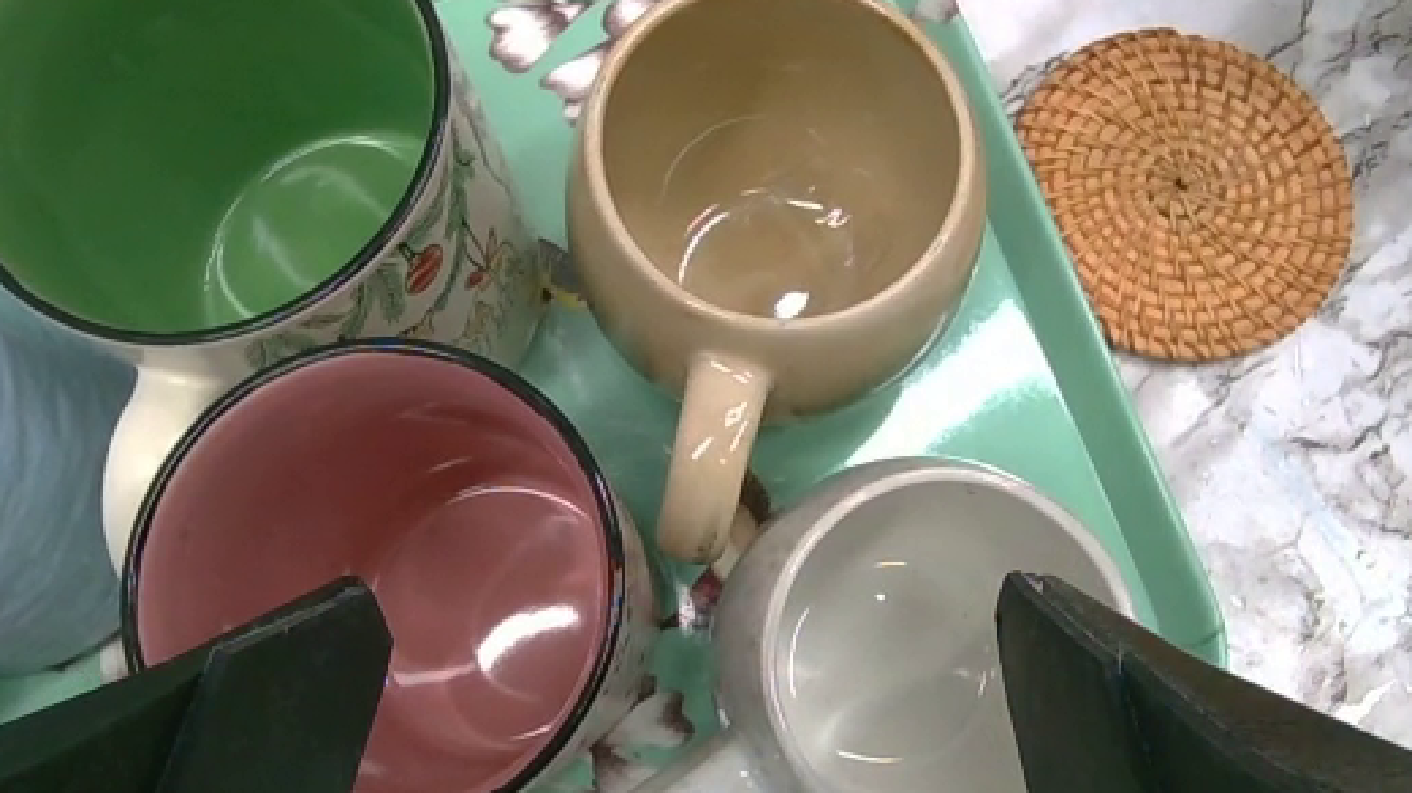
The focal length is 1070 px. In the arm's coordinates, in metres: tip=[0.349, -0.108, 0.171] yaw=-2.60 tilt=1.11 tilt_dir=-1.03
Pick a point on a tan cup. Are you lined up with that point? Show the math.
Tan cup: at (775, 183)
Going straight down, the gripper lands at: (708, 646)
Gap right in the picture ≈ 0.018 m
Gap up in the picture ≈ 0.133 m
Picture right, in the arm's axes = (cos(yaw), sin(yaw)) = (cos(-2.60), sin(-2.60)) = (-0.857, -0.516)
Picture up, in the arm's axes = (-sin(yaw), cos(yaw)) = (0.516, -0.857)
Move = gap right × picture right + gap up × picture up = 0.018 × (-0.857, -0.516) + 0.133 × (0.516, -0.857) = (0.053, -0.123) m
Goal = tip + move = (0.349, -0.108) + (0.053, -0.123) = (0.402, -0.231) m
Distance to move = √(0.053² + (-0.123)²) = 0.134 m
Lined up (within 0.02 m)? 0.134 ≥ 0.02, so no
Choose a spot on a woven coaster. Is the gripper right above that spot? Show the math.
Woven coaster: at (1193, 169)
Going straight down, the gripper lands at: (708, 646)
Gap right in the picture ≈ 0.146 m
Gap up in the picture ≈ 0.146 m
Picture right, in the arm's axes = (cos(yaw), sin(yaw)) = (cos(-2.60), sin(-2.60)) = (-0.857, -0.516)
Picture up, in the arm's axes = (-sin(yaw), cos(yaw)) = (0.516, -0.857)
Move = gap right × picture right + gap up × picture up = 0.146 × (-0.857, -0.516) + 0.146 × (0.516, -0.857) = (-0.050, -0.200) m
Goal = tip + move = (0.349, -0.108) + (-0.050, -0.200) = (0.299, -0.308) m
Distance to move = √((-0.050)² + (-0.200)²) = 0.206 m
Lined up (within 0.02 m)? 0.206 ≥ 0.02, so no
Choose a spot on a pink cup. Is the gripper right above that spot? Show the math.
Pink cup: at (400, 465)
Going straight down, the gripper lands at: (708, 646)
Gap right in the picture ≈ -0.075 m
Gap up in the picture ≈ 0.045 m
Picture right, in the arm's axes = (cos(yaw), sin(yaw)) = (cos(-2.60), sin(-2.60)) = (-0.857, -0.516)
Picture up, in the arm's axes = (-sin(yaw), cos(yaw)) = (0.516, -0.857)
Move = gap right × picture right + gap up × picture up = -0.075 × (-0.857, -0.516) + 0.045 × (0.516, -0.857) = (0.087, 0.000) m
Goal = tip + move = (0.349, -0.108) + (0.087, 0.000) = (0.436, -0.108) m
Distance to move = √(0.087² + 0.000²) = 0.087 m
Lined up (within 0.02 m)? 0.087 ≥ 0.02, so no
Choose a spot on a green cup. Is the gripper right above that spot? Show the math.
Green cup: at (215, 153)
Going straight down, the gripper lands at: (708, 646)
Gap right in the picture ≈ -0.131 m
Gap up in the picture ≈ 0.131 m
Picture right, in the arm's axes = (cos(yaw), sin(yaw)) = (cos(-2.60), sin(-2.60)) = (-0.857, -0.516)
Picture up, in the arm's axes = (-sin(yaw), cos(yaw)) = (0.516, -0.857)
Move = gap right × picture right + gap up × picture up = -0.131 × (-0.857, -0.516) + 0.131 × (0.516, -0.857) = (0.180, -0.045) m
Goal = tip + move = (0.349, -0.108) + (0.180, -0.045) = (0.529, -0.153) m
Distance to move = √(0.180² + (-0.045)²) = 0.186 m
Lined up (within 0.02 m)? 0.186 ≥ 0.02, so no
